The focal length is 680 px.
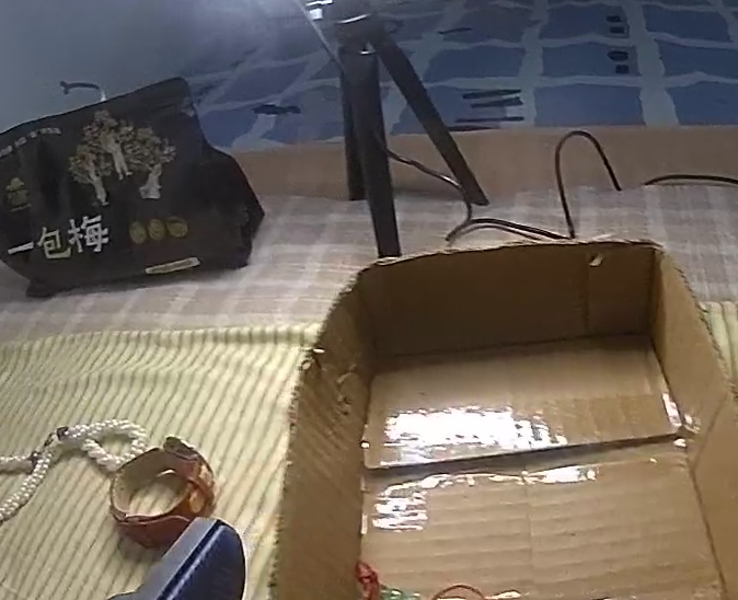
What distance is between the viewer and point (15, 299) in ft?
1.833

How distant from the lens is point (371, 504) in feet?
1.005

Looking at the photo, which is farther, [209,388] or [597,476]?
[209,388]

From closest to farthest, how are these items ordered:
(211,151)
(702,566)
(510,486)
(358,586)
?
(702,566) → (358,586) → (510,486) → (211,151)

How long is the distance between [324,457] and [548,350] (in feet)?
0.458

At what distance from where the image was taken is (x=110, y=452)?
38.6 cm

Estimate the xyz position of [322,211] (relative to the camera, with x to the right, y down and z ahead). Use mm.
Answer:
(-39, -71, 545)

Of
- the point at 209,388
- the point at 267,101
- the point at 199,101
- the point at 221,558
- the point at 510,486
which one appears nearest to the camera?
the point at 221,558

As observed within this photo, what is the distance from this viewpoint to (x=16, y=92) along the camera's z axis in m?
0.756

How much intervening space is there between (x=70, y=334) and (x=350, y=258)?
22.7 centimetres

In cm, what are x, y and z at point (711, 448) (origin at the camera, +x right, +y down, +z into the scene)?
(14.2, 6.3, 25.3)

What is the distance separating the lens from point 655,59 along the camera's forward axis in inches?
28.52

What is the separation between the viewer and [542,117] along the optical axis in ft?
2.080

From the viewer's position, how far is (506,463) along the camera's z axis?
305mm

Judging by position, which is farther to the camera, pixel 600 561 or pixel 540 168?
pixel 540 168

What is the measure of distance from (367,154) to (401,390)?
16.5cm

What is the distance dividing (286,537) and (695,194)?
0.385 meters

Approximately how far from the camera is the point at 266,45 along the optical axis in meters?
1.061

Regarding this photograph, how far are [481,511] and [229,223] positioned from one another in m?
0.297

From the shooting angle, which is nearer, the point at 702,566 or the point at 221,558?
the point at 221,558

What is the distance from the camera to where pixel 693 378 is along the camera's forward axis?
0.276 m

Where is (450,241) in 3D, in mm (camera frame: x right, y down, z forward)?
(57, -41, 472)

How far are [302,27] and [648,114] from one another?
0.698 meters
